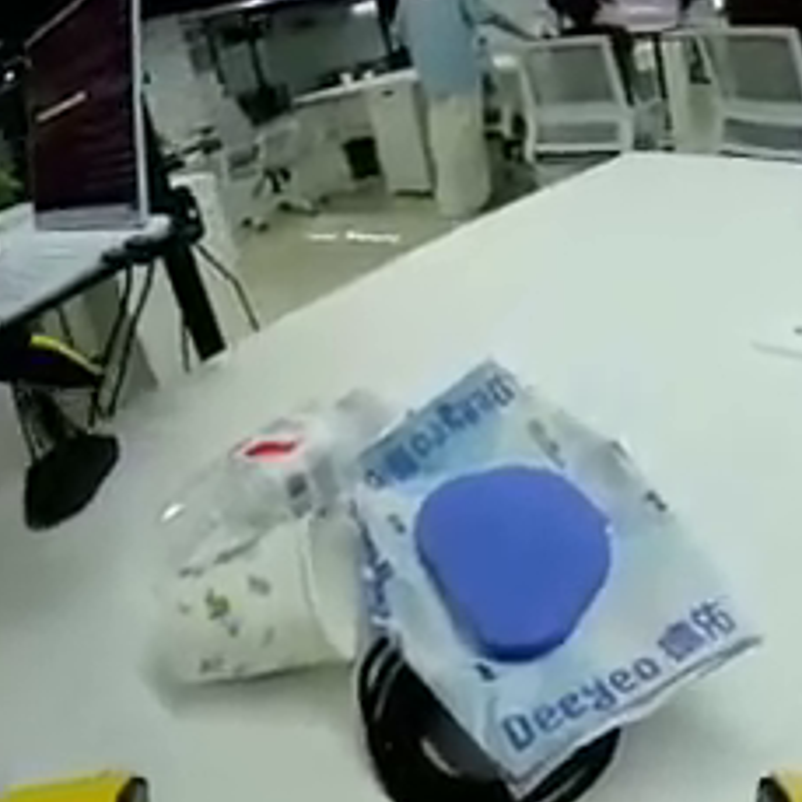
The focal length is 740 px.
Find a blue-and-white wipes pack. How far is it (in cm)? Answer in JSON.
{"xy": [453, 520], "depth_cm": 33.9}
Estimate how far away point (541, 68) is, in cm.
276.8
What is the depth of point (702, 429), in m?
0.433
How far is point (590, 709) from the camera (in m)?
0.232
